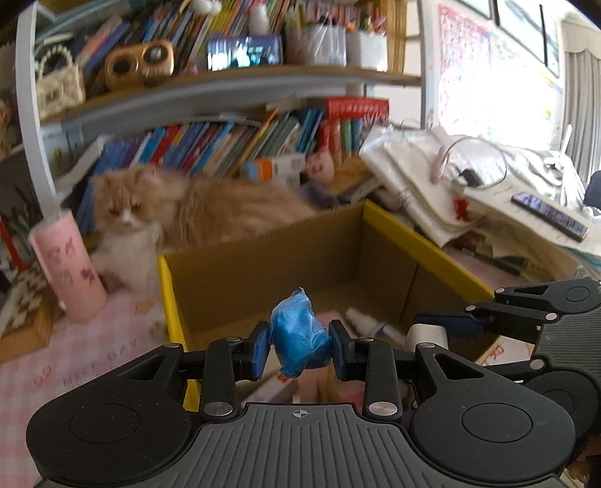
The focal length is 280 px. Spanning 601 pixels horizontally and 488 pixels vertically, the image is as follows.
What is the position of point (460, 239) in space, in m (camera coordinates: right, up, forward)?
(0.294, 0.036, 0.465)

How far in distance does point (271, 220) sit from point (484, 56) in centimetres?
161.0

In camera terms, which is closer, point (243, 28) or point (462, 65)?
point (243, 28)

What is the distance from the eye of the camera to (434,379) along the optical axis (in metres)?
0.069

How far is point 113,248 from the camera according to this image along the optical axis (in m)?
0.401

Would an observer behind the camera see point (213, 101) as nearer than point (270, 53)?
No

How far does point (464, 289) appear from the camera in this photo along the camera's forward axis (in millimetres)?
218

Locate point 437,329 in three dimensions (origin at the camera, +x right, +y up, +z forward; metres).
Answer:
(0.085, -0.044, 0.158)

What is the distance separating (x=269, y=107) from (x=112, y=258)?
50.7 centimetres

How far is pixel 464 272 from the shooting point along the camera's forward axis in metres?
0.216

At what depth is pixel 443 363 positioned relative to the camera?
0.083 m

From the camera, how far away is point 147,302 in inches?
14.95

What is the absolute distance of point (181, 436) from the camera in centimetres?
4.8

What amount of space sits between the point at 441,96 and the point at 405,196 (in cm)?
93.8

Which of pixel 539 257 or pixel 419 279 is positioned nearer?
pixel 419 279

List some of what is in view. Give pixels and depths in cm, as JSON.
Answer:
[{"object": "crumpled blue plastic packet", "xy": [299, 342], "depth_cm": 12.5}, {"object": "pink cup", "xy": [70, 270], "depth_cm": 30.3}, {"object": "small white bottle", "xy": [370, 324], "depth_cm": 28.9}, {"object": "ginger cat", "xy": [180, 214], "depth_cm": 38.7}]

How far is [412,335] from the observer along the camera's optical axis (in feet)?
0.540

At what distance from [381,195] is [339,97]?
1.114 ft
